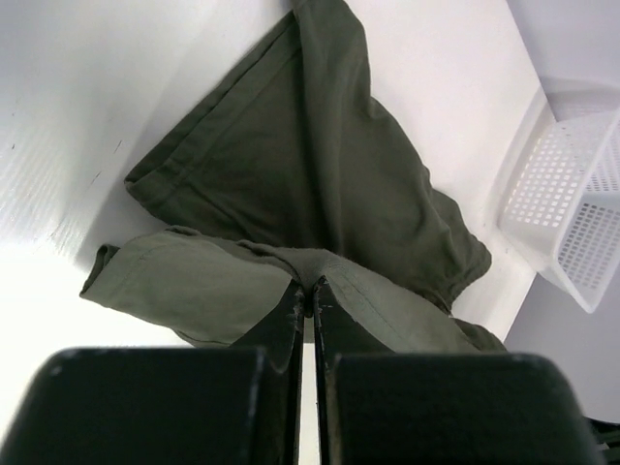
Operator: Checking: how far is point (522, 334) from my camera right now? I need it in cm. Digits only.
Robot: 80.9
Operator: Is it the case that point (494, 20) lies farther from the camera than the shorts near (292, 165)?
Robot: Yes.
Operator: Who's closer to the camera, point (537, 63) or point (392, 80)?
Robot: point (392, 80)
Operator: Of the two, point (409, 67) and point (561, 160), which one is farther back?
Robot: point (561, 160)
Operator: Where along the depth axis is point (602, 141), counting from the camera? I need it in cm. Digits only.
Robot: 51.6
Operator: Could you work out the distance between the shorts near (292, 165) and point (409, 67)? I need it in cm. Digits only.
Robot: 18.0
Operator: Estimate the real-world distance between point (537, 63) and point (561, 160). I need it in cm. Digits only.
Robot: 14.4
